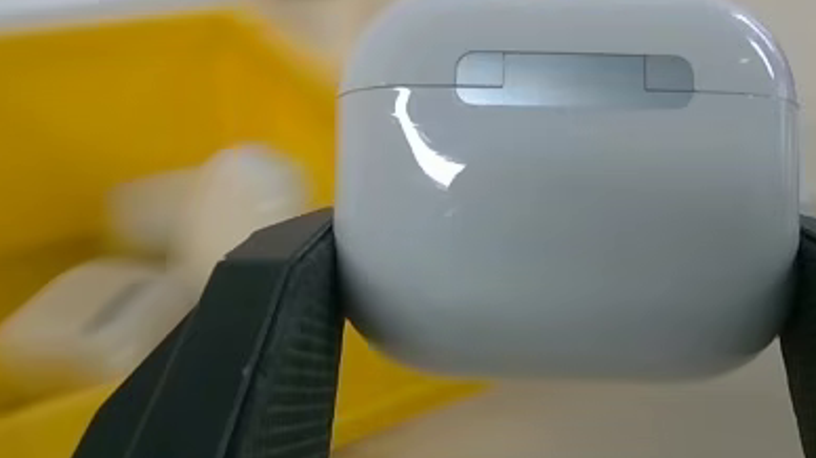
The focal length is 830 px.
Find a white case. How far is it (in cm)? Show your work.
Position in the image: (566, 202)
Edge pixels: (340, 178), (798, 186)
Apparent size = √((798 - 340)² + (186 - 178)²) = 458 px
True size ≈ 5.1 cm
Depth = focal length · true size / apparent size = 830 · 5.1 / 458 = 9.2 cm
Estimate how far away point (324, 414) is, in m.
0.09
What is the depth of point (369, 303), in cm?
9.1
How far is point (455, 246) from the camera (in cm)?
8.8
